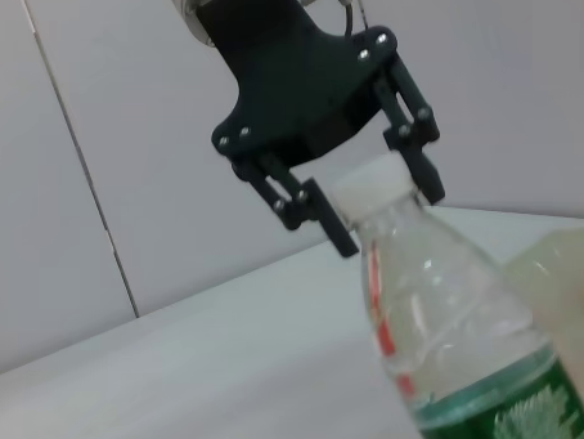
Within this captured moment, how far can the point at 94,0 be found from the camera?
90.4 cm

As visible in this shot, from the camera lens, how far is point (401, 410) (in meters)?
0.519

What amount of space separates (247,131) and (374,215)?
93 millimetres

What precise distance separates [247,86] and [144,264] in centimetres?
61.5

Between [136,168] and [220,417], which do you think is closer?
[220,417]

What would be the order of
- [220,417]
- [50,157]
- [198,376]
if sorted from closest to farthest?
[220,417]
[198,376]
[50,157]

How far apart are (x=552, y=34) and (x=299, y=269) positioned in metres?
0.390

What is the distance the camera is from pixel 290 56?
0.372 meters

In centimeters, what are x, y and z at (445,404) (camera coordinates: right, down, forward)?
(5.3, 6.4, 27.0)

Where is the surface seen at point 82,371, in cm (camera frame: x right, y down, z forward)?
(-21.4, 15.5, 80.5)

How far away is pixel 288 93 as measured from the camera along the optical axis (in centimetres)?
36.5

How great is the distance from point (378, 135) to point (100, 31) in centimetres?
39.3

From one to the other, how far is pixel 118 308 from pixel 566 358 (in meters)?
0.619

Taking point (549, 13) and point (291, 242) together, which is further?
point (291, 242)

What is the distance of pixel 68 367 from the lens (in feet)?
2.724

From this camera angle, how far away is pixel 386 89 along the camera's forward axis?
1.167ft

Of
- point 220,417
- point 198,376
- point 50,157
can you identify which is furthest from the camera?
point 50,157

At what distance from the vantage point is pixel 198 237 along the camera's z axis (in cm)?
98.2

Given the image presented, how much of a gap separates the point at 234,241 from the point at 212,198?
63 mm

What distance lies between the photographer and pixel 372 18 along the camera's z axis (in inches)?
40.79

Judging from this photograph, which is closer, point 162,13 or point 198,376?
point 198,376

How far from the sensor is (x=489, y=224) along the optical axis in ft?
2.941

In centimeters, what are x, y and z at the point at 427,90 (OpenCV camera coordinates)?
(17.3, -16.4, 99.0)
